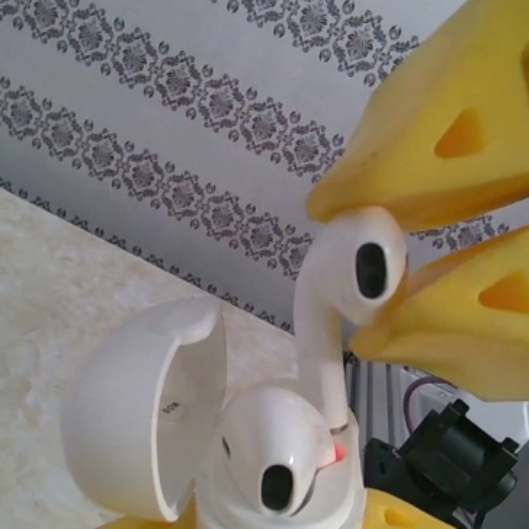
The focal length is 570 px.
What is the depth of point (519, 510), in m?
0.66
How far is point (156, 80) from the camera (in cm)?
70.5
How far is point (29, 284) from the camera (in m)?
0.60
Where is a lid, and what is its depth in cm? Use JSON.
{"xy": [141, 404], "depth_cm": 6.4}
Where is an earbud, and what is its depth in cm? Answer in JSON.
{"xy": [276, 441], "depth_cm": 6.5}
